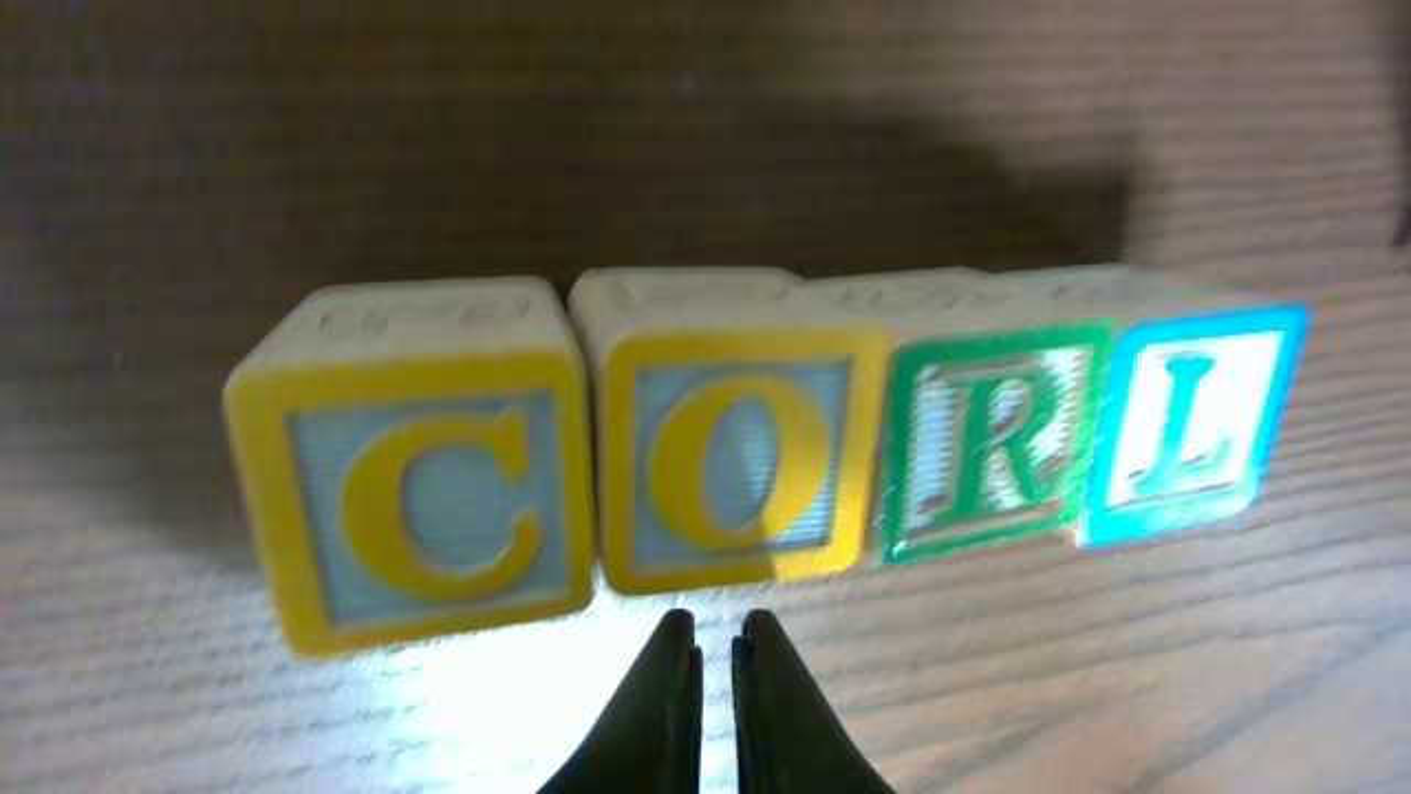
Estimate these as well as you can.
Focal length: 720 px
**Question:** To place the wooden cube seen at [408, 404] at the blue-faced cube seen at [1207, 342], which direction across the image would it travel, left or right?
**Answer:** right

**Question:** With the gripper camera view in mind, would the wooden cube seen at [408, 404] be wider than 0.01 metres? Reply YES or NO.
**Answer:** YES

